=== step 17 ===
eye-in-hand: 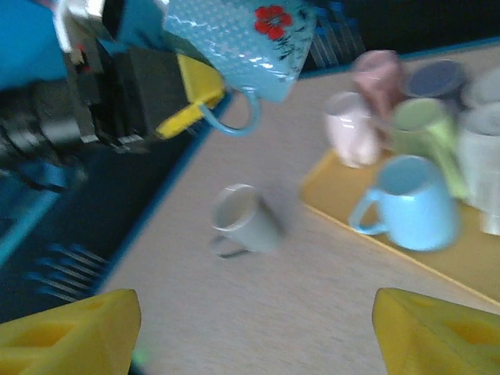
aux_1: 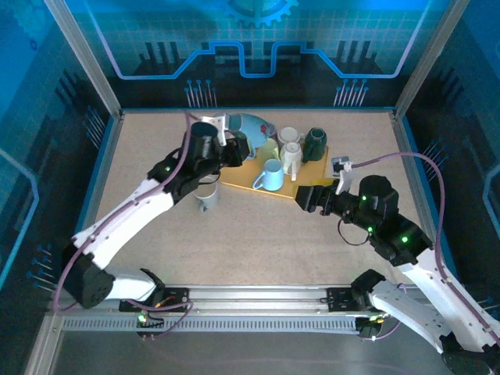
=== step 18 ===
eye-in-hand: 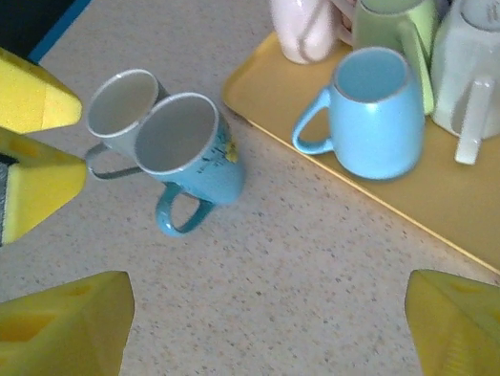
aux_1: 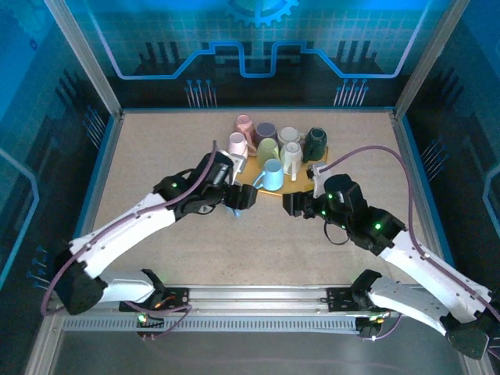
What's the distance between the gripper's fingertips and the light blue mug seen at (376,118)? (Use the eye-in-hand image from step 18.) 0.205 m
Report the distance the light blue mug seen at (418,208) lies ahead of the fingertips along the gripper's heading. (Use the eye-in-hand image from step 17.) 0.201 m
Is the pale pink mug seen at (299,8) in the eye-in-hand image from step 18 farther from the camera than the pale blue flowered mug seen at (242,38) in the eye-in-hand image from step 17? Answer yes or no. yes
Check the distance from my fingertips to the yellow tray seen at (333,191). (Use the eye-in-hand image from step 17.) 0.423 m
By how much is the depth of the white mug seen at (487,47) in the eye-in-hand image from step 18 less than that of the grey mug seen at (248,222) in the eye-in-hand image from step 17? 0.161 m
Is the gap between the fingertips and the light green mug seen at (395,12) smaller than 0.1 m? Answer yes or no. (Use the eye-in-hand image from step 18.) no
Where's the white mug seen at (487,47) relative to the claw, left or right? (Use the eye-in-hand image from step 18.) right
